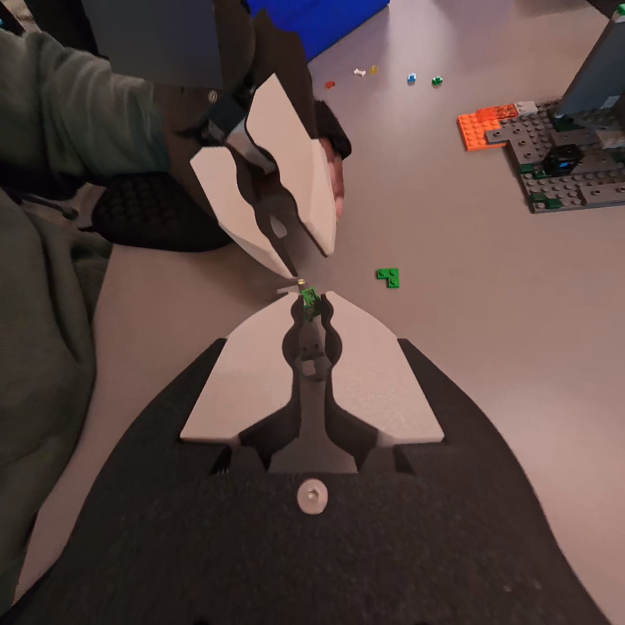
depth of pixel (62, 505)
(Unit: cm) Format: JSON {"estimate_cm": 18.0}
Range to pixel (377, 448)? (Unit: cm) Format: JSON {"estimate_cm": 6.1}
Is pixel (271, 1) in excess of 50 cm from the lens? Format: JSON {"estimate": false}
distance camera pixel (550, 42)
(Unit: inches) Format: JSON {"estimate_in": 11.3}
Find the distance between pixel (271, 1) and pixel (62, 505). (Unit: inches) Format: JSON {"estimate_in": 19.4}
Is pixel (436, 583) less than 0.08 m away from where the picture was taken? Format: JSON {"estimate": true}
